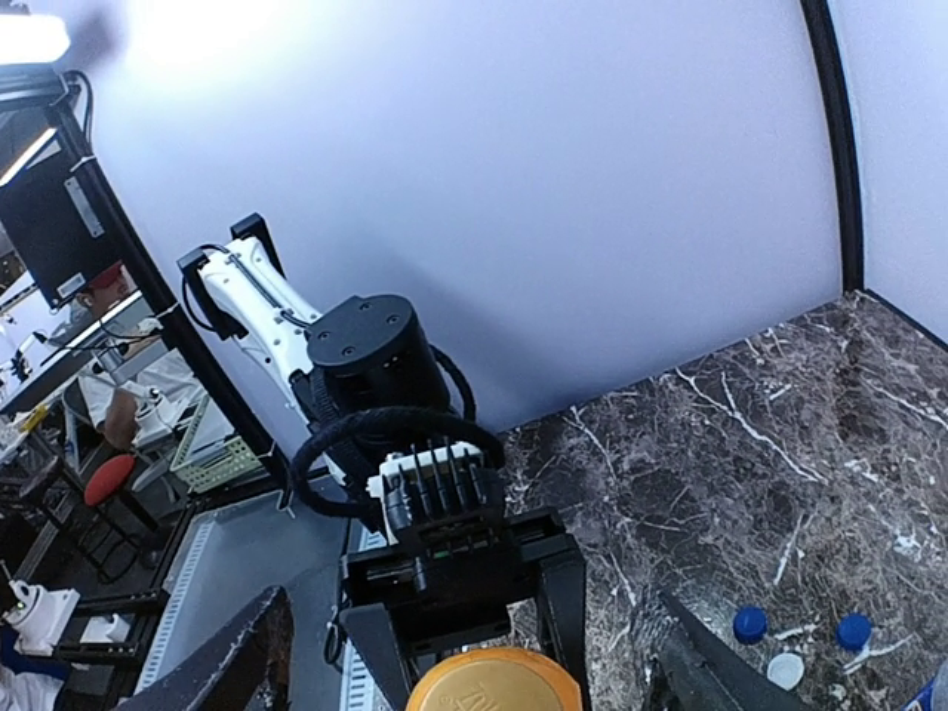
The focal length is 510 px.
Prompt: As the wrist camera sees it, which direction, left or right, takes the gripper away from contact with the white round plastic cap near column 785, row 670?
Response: Left

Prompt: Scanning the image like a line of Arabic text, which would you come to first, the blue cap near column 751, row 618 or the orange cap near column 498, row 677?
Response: The blue cap

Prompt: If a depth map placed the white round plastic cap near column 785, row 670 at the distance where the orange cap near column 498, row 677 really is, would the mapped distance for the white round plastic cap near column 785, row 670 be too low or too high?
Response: Too low

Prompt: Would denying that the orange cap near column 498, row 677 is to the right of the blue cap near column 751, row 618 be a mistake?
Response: No

